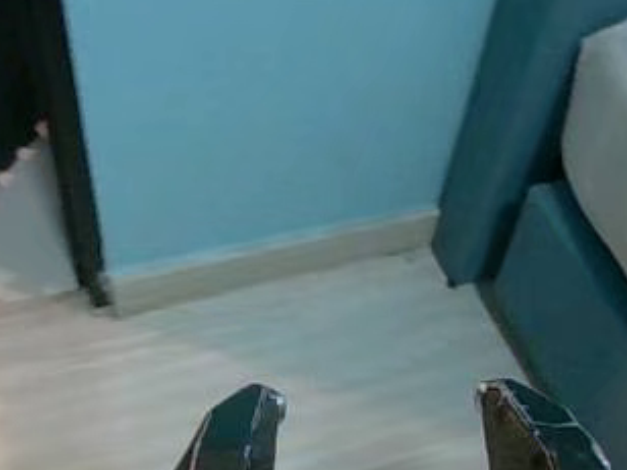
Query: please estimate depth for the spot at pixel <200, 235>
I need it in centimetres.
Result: 94.7 cm
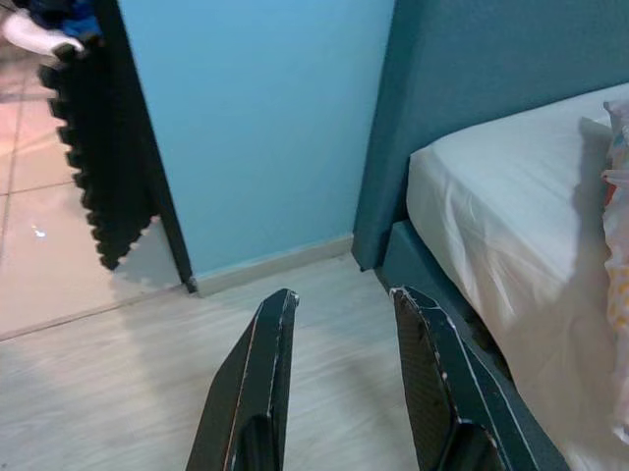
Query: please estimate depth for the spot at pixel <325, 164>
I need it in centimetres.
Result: 85.1 cm
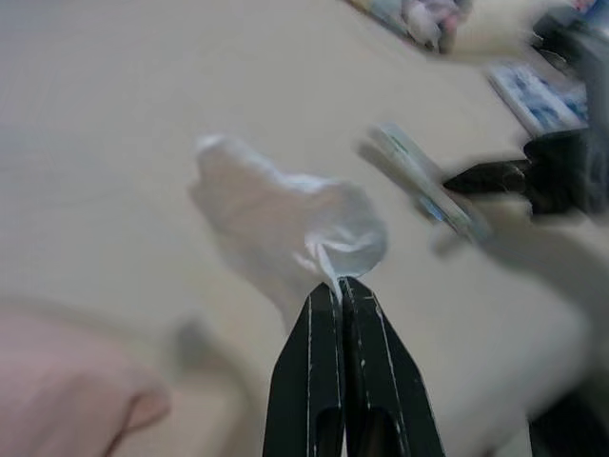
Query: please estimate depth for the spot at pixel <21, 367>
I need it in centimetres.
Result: 16.6 cm
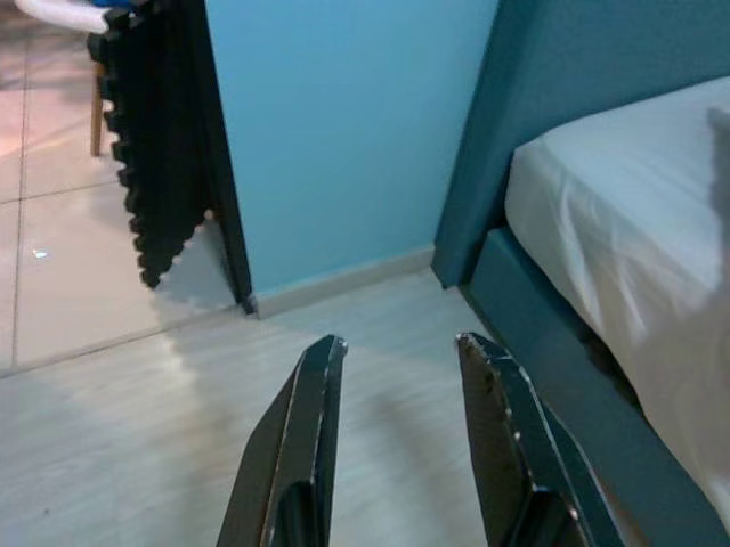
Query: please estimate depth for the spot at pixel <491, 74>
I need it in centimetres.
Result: 72.6 cm
